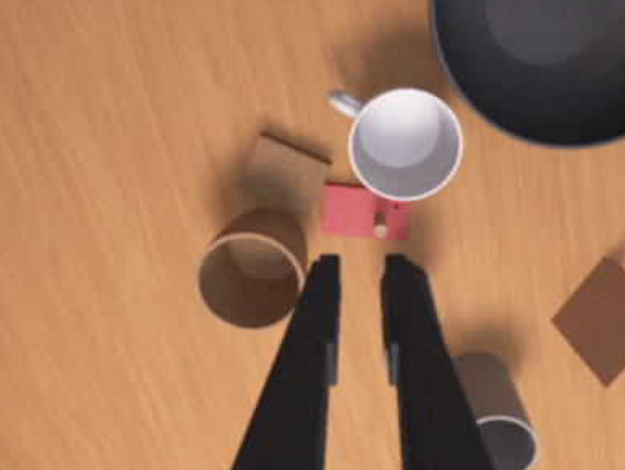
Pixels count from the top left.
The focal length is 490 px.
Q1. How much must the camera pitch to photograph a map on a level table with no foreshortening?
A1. 24°

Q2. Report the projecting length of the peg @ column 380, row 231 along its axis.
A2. 4 centimetres

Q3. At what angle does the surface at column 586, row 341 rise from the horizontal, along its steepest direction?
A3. 76°

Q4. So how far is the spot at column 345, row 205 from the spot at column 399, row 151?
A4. 7 centimetres

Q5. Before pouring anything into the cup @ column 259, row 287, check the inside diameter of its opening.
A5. 9 centimetres

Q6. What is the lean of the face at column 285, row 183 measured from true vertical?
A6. 90°

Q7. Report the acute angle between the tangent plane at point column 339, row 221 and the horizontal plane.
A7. 0°

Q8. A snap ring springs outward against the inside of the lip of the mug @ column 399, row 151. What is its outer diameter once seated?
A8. 9 centimetres

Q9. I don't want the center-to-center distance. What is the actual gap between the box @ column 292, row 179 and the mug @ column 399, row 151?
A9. 3 centimetres

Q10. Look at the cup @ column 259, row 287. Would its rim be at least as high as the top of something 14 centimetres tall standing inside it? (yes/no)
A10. No

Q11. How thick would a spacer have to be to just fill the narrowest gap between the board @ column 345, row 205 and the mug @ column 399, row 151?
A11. 2 centimetres

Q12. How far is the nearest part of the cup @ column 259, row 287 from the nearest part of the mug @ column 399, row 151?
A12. 9 centimetres

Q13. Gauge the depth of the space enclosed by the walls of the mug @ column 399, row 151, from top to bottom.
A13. 8 centimetres

